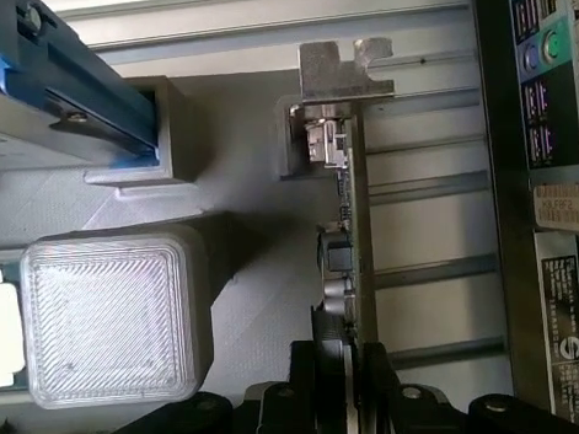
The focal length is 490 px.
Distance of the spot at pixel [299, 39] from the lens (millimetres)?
222 millimetres
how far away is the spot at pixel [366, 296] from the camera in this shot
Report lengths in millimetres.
144 millimetres
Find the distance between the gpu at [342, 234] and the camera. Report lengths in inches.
5.9 inches
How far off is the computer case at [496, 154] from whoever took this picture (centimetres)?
20.6 centimetres
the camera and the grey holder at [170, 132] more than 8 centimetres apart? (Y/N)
Y
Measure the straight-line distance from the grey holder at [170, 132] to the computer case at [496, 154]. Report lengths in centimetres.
13.6 centimetres
